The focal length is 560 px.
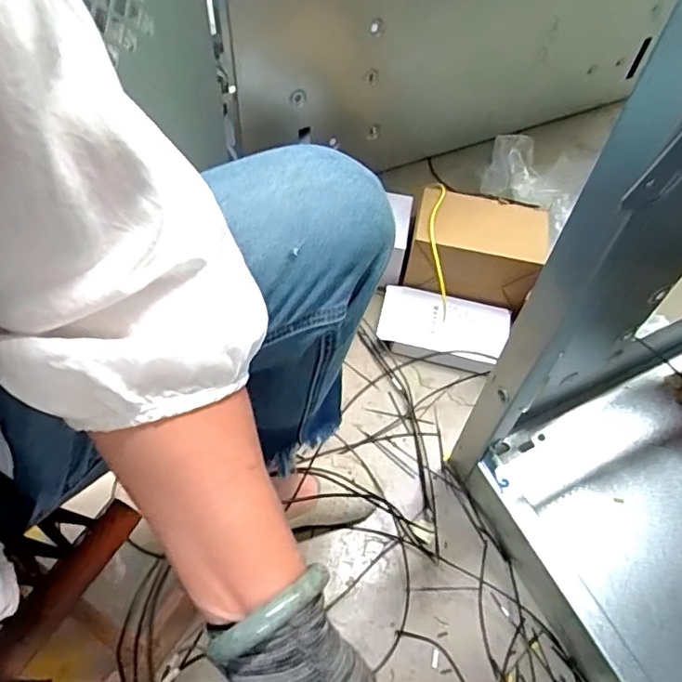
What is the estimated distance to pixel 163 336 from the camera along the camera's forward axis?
254mm

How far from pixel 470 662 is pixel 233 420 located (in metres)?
0.515

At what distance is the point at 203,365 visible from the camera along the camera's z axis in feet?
0.840

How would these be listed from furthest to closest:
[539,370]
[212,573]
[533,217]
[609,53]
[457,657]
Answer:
[609,53], [533,217], [457,657], [539,370], [212,573]

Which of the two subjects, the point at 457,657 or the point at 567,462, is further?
the point at 567,462

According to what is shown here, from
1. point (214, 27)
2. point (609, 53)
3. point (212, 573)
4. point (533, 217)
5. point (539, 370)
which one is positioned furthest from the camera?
point (609, 53)

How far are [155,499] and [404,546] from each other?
491 millimetres

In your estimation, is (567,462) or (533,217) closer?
(567,462)

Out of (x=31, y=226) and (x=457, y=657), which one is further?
(x=457, y=657)

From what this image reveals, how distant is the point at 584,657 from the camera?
2.066ft

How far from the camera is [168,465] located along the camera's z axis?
26.9cm

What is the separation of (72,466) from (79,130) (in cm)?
25.4

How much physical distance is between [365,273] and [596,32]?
1038 millimetres

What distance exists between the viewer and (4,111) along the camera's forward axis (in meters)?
0.172

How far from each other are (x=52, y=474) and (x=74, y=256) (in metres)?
0.207

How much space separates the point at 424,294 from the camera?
2.991 feet

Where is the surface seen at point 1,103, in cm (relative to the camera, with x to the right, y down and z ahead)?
(-10.3, -7.2, 17.0)

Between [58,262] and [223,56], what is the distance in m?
0.663

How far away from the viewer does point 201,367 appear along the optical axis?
257 millimetres

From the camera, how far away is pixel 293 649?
0.279 m

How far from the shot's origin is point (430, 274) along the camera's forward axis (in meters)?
0.883

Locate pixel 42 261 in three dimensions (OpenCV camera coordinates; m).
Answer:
(-0.117, -0.031, 0.219)

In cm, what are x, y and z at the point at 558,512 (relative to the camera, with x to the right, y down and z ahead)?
(28.3, 22.2, 72.6)
